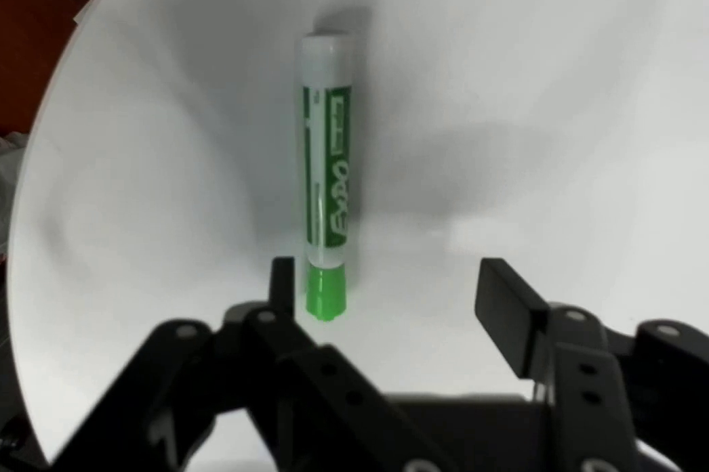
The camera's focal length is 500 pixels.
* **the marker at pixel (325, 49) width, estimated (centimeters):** 1.7
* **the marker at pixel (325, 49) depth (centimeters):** 18.0
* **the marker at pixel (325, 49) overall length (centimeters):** 12.2
